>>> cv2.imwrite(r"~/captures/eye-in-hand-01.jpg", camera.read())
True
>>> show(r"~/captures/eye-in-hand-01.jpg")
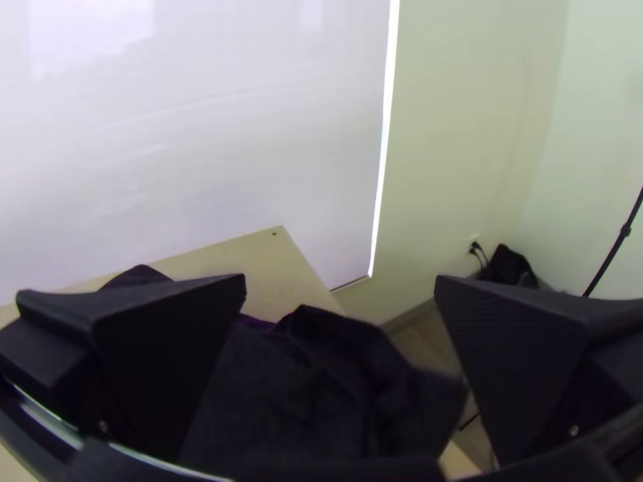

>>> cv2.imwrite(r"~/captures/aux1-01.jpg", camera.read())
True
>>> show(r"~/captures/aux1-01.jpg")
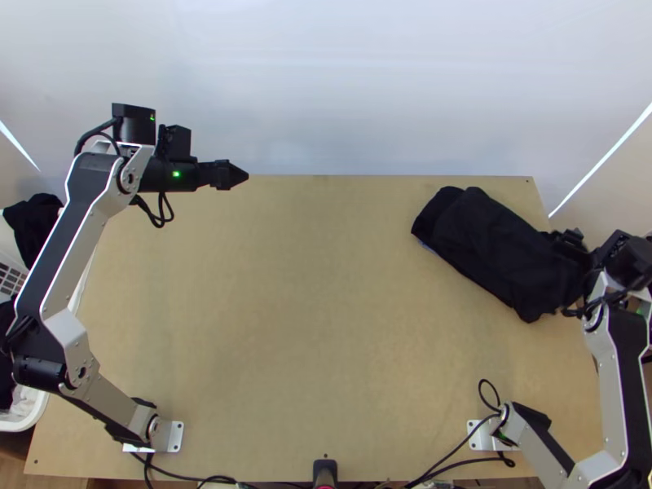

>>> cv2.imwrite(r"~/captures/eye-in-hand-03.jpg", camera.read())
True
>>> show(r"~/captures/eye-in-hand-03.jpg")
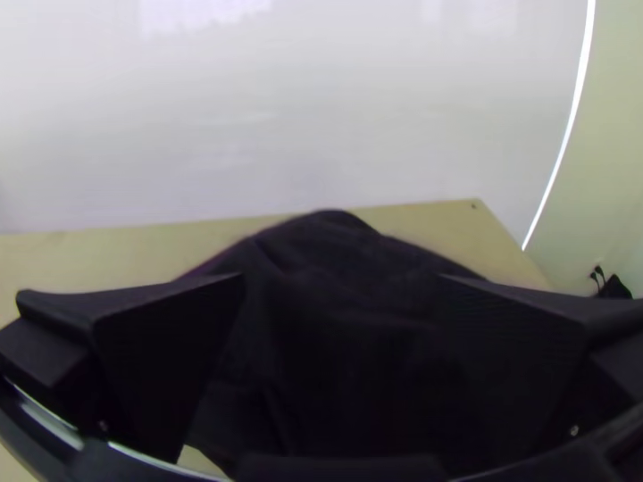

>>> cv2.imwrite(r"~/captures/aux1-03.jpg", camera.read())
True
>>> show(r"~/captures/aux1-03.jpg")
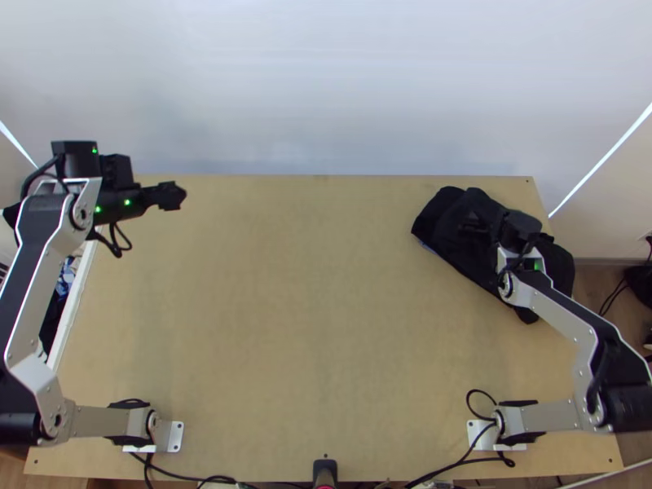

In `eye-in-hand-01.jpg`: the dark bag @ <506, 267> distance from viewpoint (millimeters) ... 1394
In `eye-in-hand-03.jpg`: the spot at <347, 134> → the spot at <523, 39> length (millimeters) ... 341
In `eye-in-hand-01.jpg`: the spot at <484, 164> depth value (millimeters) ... 928
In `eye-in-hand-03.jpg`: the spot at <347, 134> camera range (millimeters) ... 424
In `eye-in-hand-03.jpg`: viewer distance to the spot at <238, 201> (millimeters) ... 474
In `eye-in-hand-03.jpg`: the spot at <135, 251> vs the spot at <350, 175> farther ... spot at <350, 175>
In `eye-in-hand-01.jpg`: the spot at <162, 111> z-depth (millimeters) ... 433
